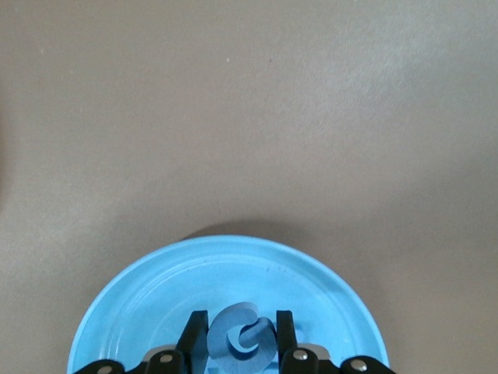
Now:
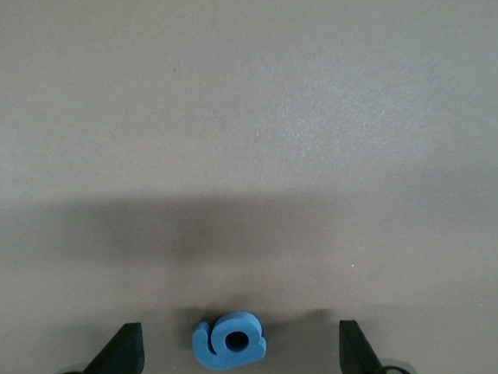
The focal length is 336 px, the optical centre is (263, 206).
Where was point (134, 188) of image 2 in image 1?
out of view
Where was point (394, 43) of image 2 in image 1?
out of view
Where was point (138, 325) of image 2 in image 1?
on the gripper
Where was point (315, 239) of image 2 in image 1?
out of view
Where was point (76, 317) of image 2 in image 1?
out of view
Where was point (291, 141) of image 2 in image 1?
out of view
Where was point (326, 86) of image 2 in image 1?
out of view
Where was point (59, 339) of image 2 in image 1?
out of view
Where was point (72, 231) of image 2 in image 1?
out of view
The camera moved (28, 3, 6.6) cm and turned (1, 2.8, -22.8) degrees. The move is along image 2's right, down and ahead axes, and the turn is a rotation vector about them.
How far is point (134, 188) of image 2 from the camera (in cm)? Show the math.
In image 1: out of view, so can't triangulate
Estimated depth ≈ 15.5 cm
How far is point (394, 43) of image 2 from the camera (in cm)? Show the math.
In image 1: out of view, so can't triangulate
Estimated depth ≈ 15.0 cm
